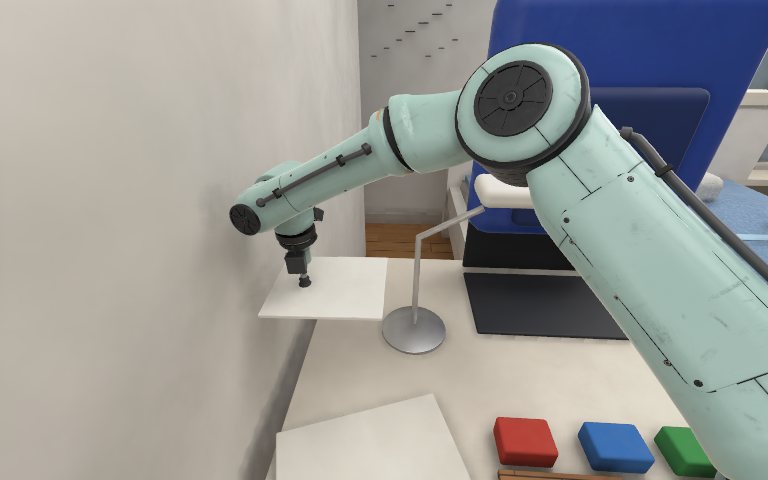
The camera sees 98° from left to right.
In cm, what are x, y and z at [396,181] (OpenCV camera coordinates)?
(10.9, -51.1, 294.0)

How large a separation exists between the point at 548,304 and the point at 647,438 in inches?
15.53

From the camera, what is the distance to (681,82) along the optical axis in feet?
2.442

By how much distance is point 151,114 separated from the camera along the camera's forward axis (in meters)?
0.372

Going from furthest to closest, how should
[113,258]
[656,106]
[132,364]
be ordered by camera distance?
[656,106], [132,364], [113,258]

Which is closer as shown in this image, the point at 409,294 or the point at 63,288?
the point at 63,288

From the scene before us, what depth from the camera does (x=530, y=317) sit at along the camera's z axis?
97.1cm

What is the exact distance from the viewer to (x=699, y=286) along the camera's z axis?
207mm

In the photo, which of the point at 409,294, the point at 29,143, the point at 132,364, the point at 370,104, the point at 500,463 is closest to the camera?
the point at 29,143

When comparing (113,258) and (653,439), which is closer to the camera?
(113,258)

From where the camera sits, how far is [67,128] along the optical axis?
28.0 cm

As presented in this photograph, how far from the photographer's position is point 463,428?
27.78 inches

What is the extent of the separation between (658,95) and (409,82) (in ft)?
6.674

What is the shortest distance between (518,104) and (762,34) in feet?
2.842

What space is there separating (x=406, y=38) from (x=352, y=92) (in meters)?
0.969

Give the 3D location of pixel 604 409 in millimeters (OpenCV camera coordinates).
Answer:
(486, 373, 741)

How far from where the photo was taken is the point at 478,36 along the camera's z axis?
2359 millimetres

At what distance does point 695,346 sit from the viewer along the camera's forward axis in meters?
0.205

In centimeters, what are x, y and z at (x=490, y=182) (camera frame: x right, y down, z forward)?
(22.2, -12.0, 70.2)

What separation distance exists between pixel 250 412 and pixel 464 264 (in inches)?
31.27

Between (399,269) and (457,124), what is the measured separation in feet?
3.026

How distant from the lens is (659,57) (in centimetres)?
72.3
